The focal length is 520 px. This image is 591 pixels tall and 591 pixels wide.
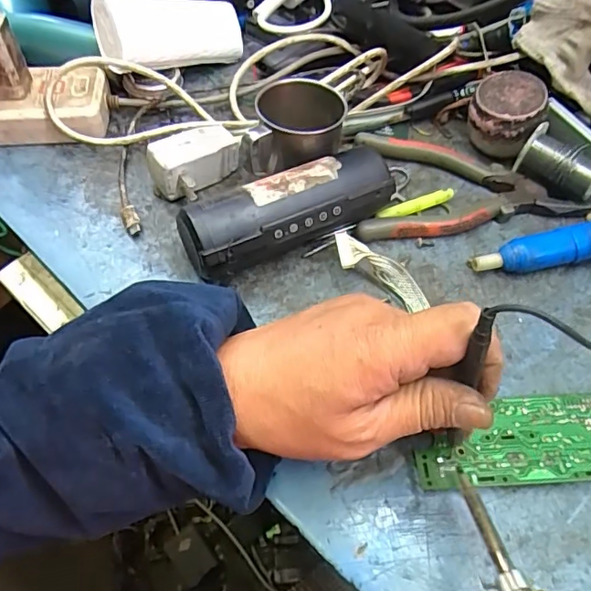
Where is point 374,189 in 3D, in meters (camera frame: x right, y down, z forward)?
(0.057, -0.075, 0.362)

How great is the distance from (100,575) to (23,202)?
826 millimetres

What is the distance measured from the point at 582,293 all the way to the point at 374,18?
0.948 ft

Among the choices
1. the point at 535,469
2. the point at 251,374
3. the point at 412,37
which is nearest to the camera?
the point at 251,374

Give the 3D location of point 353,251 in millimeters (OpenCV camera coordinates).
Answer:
(39, -30, 348)

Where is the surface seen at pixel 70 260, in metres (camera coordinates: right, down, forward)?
(-0.161, -0.025, 0.378)

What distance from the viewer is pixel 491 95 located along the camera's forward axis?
1.354ft

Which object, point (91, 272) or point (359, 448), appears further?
point (91, 272)

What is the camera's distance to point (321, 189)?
351 millimetres

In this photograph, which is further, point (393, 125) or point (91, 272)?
point (393, 125)

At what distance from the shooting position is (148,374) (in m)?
0.25

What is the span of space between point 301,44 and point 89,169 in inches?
8.90

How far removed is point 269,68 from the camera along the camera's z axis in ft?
1.60

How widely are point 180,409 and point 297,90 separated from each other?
274mm

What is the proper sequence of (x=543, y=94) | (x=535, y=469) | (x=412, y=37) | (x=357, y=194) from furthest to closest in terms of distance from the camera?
(x=412, y=37), (x=543, y=94), (x=357, y=194), (x=535, y=469)

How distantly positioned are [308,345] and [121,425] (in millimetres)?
89

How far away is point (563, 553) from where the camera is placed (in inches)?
10.73

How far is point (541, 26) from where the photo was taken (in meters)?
0.43

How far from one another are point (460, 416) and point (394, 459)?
0.253 feet

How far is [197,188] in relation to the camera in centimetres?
40.3

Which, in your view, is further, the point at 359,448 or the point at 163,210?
the point at 163,210

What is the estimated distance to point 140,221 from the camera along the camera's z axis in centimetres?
38.9

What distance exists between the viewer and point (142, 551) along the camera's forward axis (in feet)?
3.26
